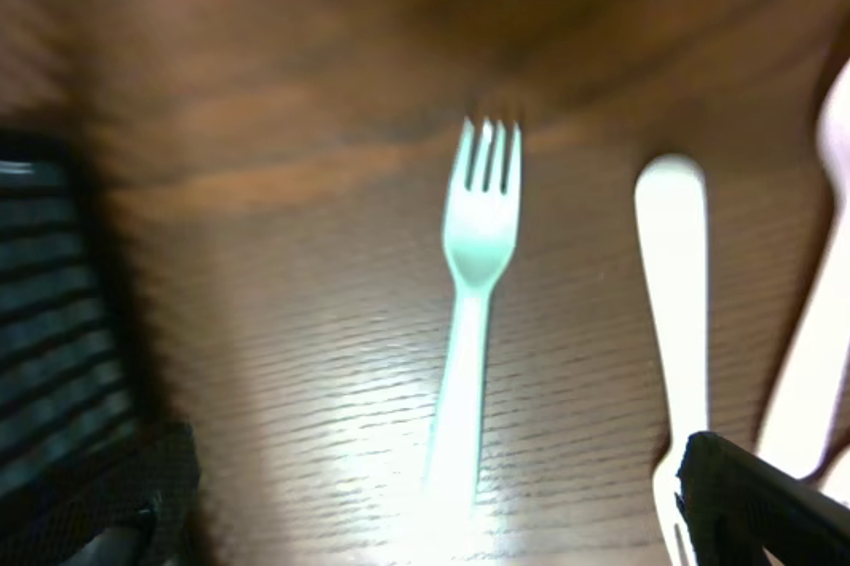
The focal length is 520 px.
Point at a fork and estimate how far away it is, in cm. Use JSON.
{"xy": [477, 265], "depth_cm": 19.2}
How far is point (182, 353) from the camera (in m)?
0.214
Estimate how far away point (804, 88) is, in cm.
16.9
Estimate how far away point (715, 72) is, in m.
0.170
